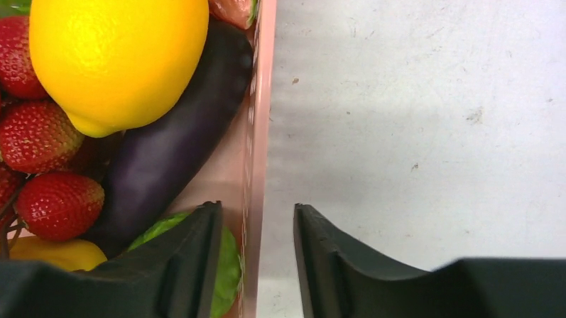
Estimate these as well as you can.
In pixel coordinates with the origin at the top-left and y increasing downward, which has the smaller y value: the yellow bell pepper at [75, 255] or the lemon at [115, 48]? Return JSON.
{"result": "the lemon"}

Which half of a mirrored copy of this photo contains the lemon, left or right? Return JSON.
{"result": "right"}

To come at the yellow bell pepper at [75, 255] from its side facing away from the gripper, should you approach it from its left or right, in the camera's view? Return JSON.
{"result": "left"}

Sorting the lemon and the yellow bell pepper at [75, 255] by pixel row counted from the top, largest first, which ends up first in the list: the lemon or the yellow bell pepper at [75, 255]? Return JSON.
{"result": "the yellow bell pepper"}

